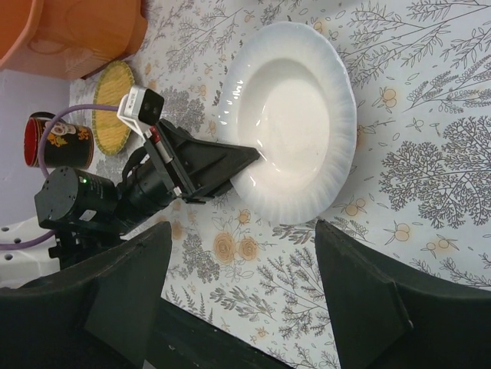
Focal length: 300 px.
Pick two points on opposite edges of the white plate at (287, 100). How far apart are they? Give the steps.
Physical size ≈ 18.0 cm
Opposite edges: (286, 22), (286, 223)
Apparent size = 223 - 22 = 201 px
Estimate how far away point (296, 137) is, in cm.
29.9
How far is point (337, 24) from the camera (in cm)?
29.1
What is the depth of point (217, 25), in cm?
40.8
